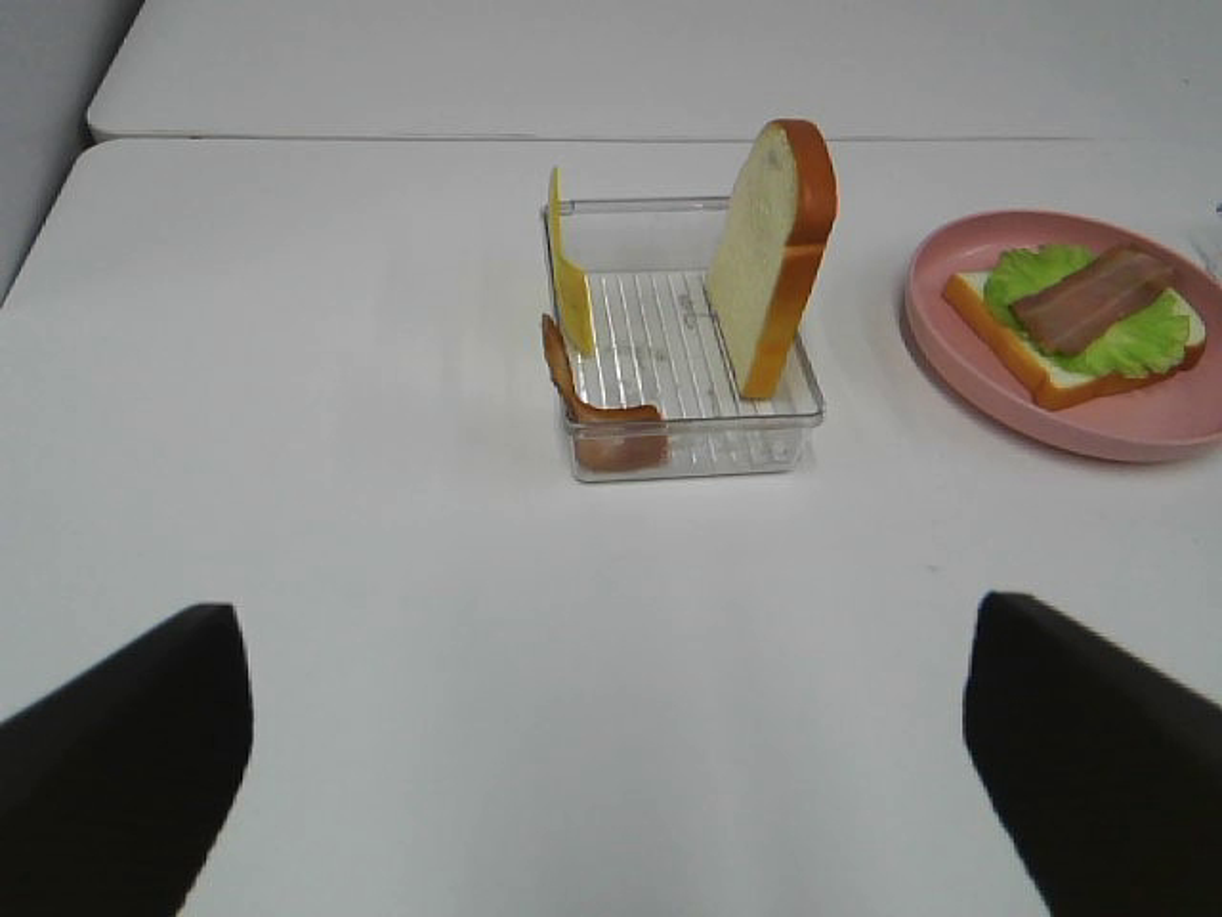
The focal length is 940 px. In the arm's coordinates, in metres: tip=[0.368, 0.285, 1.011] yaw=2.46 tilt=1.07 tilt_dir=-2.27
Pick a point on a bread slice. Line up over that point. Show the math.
Bread slice: at (783, 201)
Where the gripper would land: below the image
Offset right in the image ≈ 0.102 m
Offset up in the image ≈ 0.340 m
Image right, in the arm's axes = (cos(yaw), sin(yaw)) = (cos(2.46), sin(2.46)) = (-0.777, 0.630)
Image up, in the arm's axes = (-sin(yaw), cos(yaw)) = (-0.630, -0.777)
Move = offset right × image right + offset up × image up = 0.102 × (-0.777, 0.630) + 0.340 × (-0.630, -0.777) = (-0.293, -0.200) m
Target = tip + move = (0.368, 0.285) + (-0.293, -0.200) = (0.075, 0.085) m
Length of the move = √((-0.293)² + (-0.200)²) = 0.355 m
Lined up already (within 0.02 m)? 0.355 ≥ 0.02, so no
